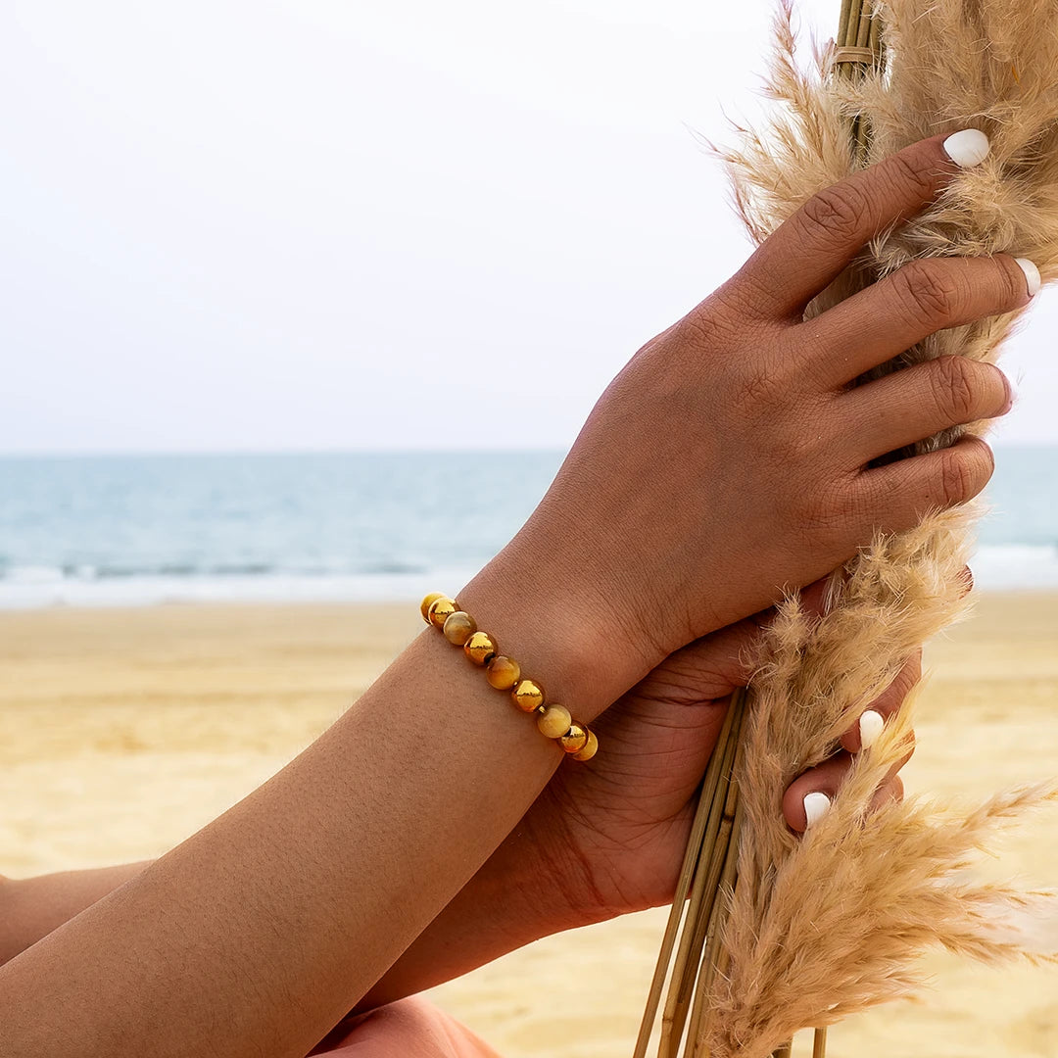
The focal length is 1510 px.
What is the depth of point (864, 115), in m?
0.43
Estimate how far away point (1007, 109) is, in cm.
40.1
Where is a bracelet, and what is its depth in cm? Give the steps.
Position in the image: (507, 674)
Edges: (425, 598), (591, 756)
Size in the image = sqrt((591 - 425)^2 + (756 - 598)^2) = 229 px
Real size: about 6.3 cm
Depth = focal length * real size / size in the image = 1510 * 6.3 / 229 = 41.5 cm
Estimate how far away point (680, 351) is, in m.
0.42
